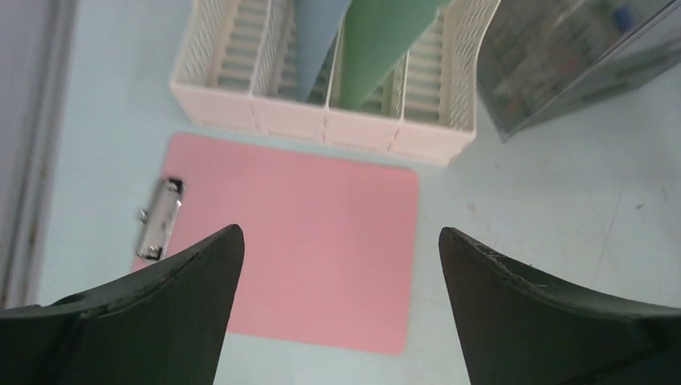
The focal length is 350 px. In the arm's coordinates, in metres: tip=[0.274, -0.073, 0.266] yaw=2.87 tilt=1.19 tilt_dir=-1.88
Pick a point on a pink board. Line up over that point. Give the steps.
Pink board: pixel (322, 210)
Going straight down, the gripper lands at: (319, 277)
Error right in the picture ≈ 0.002 m
Error up in the picture ≈ 0.079 m
Picture right, in the arm's axes = (cos(yaw), sin(yaw)) = (cos(2.87), sin(2.87)) = (-0.963, 0.268)
Picture up, in the arm's axes = (-sin(yaw), cos(yaw)) = (-0.268, -0.963)
Move = error right × picture right + error up × picture up = 0.002 × (-0.963, 0.268) + 0.079 × (-0.268, -0.963) = (-0.023, -0.076) m
Goal = tip + move = (0.274, -0.073) + (-0.023, -0.076) = (0.251, -0.149) m
Length of the move = √((-0.023)² + (-0.076)²) = 0.079 m
Already lined up (within 0.02 m)? 0.079 ≥ 0.02, so no
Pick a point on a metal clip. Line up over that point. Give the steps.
Metal clip: pixel (156, 218)
Going straight down, the gripper lands at: (319, 277)
Error right in the picture ≈ -0.190 m
Error up in the picture ≈ 0.066 m
Picture right, in the arm's axes = (cos(yaw), sin(yaw)) = (cos(2.87), sin(2.87)) = (-0.963, 0.268)
Picture up, in the arm's axes = (-sin(yaw), cos(yaw)) = (-0.268, -0.963)
Move = error right × picture right + error up × picture up = -0.190 × (-0.963, 0.268) + 0.066 × (-0.268, -0.963) = (0.165, -0.114) m
Goal = tip + move = (0.274, -0.073) + (0.165, -0.114) = (0.439, -0.187) m
Length of the move = √(0.165² + (-0.114)²) = 0.201 m
Already lined up (within 0.02 m)? 0.201 ≥ 0.02, so no
